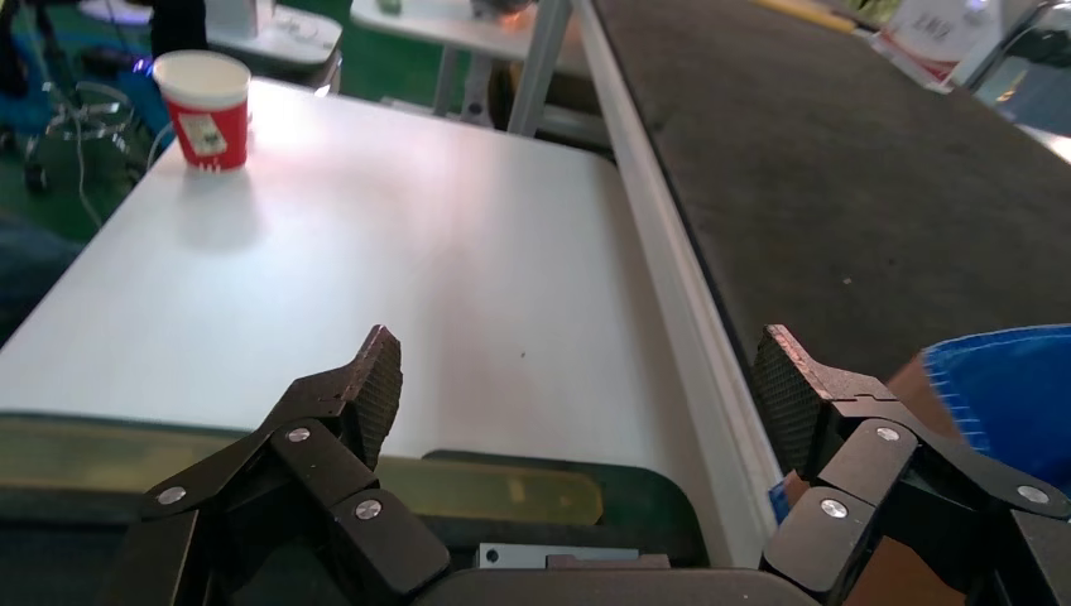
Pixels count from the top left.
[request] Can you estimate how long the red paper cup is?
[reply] 12.3 cm
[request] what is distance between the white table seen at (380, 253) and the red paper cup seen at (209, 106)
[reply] 21.9 cm
